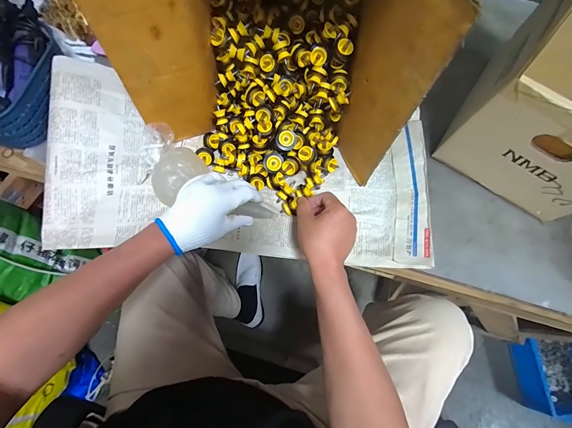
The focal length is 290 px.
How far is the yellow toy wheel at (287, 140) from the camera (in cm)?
48.3
